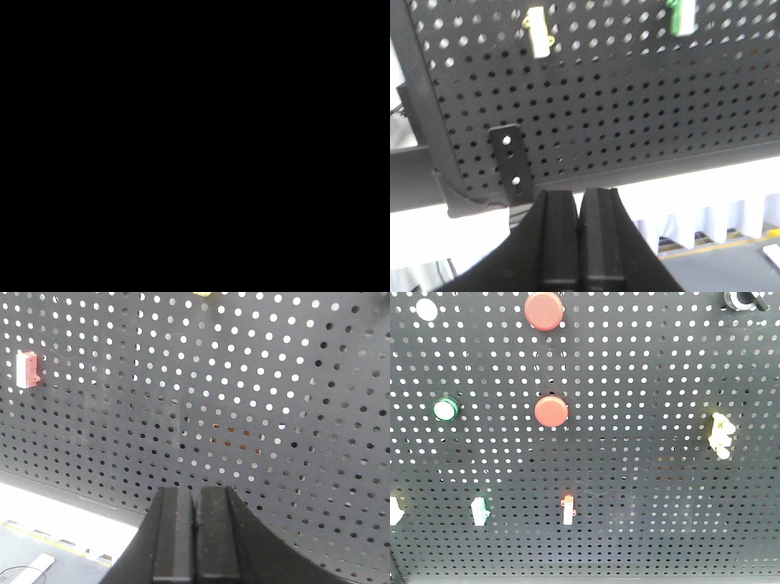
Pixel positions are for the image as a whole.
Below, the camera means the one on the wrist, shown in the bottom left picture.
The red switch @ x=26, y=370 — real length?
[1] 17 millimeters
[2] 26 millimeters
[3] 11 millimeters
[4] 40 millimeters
[4]
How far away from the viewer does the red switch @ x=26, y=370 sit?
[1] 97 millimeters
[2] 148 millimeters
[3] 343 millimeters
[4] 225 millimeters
[3]
